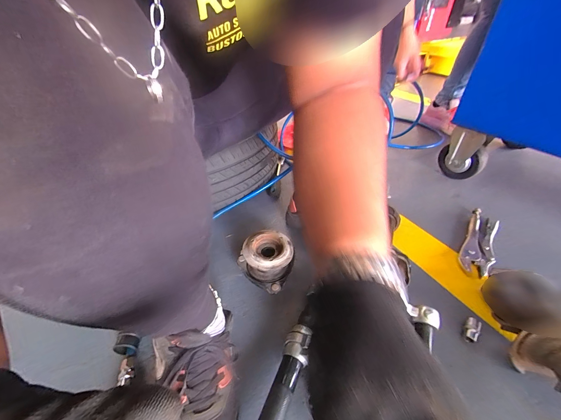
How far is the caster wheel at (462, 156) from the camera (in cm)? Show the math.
Opposite edges: (459, 126), (459, 179)
Real size across the view ≈ 16.5 cm
Apparent size = 179 − 126 = 53 px
Focal length ≈ 240 px
Distance from the camera = focal length × real size / apparent size = 240 × 16.5 / 53 = 74.7 cm
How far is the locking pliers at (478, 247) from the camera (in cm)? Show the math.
Opposite edges: (489, 218), (470, 275)
Real size across the view ≈ 14.2 cm
Apparent size = √((489 − 470)² + (275 − 218)²) = 60 px
Distance from the camera = focal length × real size / apparent size = 240 × 14.2 / 60 = 56.8 cm
